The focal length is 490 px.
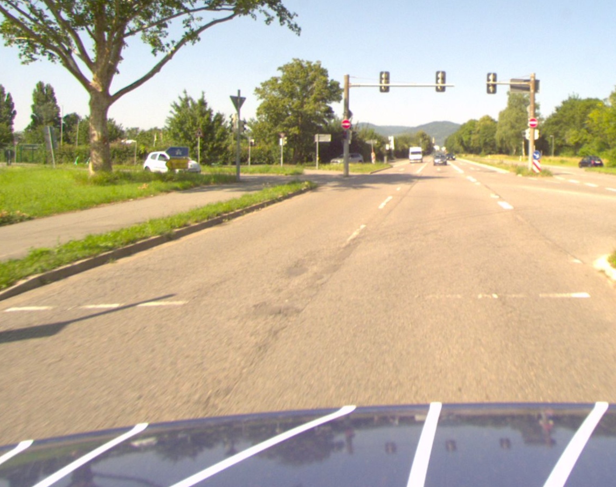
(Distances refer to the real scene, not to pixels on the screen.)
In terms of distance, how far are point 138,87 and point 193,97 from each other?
1242 inches

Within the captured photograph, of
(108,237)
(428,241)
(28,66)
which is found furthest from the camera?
(28,66)

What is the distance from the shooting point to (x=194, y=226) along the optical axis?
11332 mm

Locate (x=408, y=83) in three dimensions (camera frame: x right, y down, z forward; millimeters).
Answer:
(6404, -10208, 30078)

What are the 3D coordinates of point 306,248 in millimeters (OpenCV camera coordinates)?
(62, 61, 8999)

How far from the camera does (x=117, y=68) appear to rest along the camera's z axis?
68.8 ft

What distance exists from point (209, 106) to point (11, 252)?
44.1 m

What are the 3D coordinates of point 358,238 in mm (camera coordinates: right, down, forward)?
(1033, -87, 9521)

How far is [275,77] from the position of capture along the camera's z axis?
2119 inches

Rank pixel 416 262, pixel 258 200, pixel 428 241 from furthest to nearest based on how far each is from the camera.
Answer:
pixel 258 200 → pixel 428 241 → pixel 416 262

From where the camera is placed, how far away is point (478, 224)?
10.4 meters

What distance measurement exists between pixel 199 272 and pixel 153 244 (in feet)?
7.34

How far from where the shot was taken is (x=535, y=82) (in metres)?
27.9

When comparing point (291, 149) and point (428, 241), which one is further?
point (291, 149)

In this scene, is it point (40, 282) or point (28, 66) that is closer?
point (40, 282)

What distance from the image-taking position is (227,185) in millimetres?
23519

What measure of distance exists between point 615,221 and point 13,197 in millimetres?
17942

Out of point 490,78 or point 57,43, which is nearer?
point 57,43

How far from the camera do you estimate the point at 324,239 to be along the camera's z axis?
9819mm

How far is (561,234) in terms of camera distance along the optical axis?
874 cm

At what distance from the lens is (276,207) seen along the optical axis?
50.7 ft

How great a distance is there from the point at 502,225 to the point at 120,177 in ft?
53.1

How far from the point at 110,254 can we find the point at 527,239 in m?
6.94
